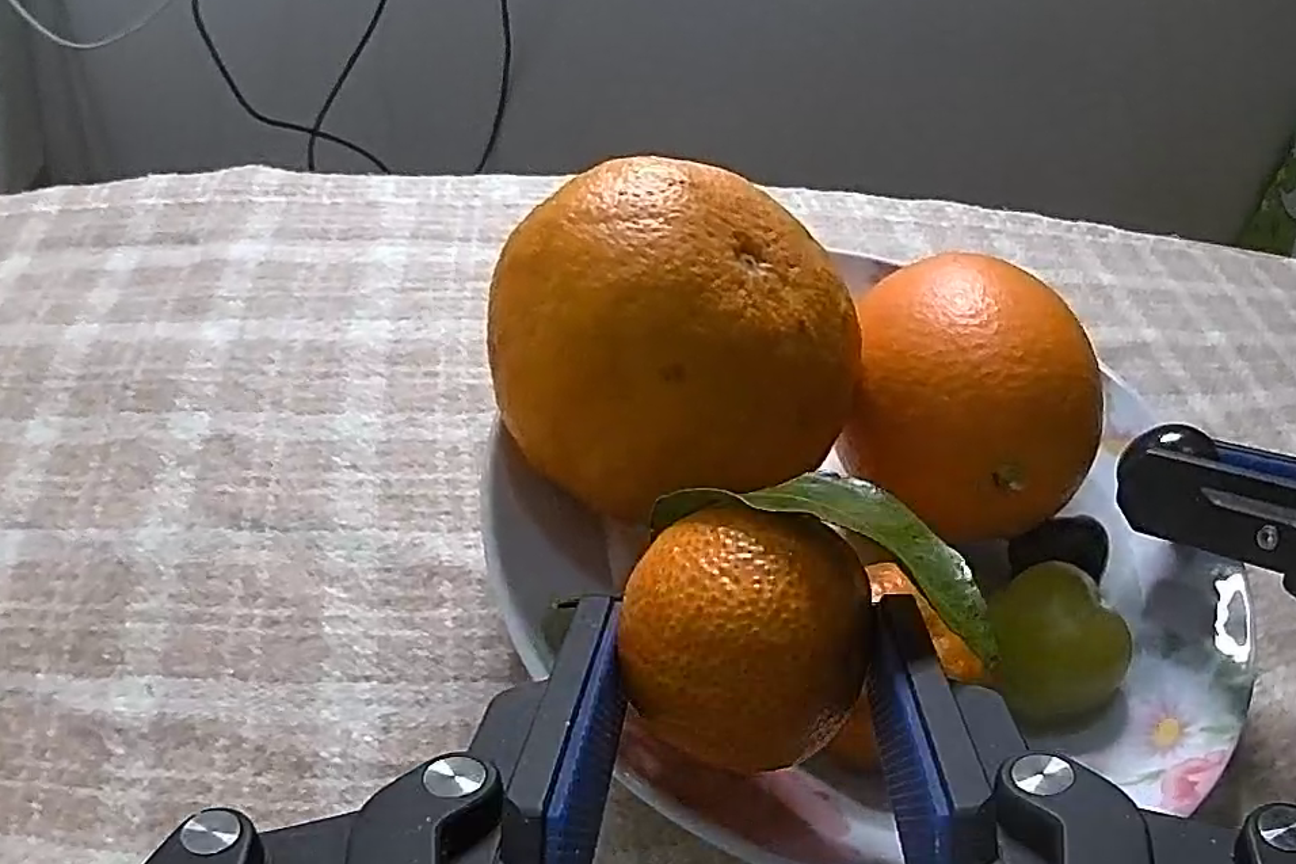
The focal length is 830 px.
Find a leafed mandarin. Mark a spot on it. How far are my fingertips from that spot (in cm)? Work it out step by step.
Where the fingertips would meet: pixel (747, 622), depth ≈ 13.1 cm
Leafed mandarin: pixel (746, 636), depth ≈ 10.5 cm
Forward = object depth − fingertip depth = 10.5 − 13.1 = -2.6 cm
Right of the fingertips ≈ 0.0 cm
Down from the fingertips ≈ -0.5 cm
Total distance = √(forward² + right² + down²) = √((-2.6)² + 0.0² + (-0.5)²) = 2.6 cm
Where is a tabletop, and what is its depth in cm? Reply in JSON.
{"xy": [156, 453], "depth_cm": 17.1}
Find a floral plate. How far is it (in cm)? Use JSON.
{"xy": [1200, 731], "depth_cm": 14.5}
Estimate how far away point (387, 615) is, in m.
0.160
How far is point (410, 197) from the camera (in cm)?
27.3
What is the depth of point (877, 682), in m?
0.109
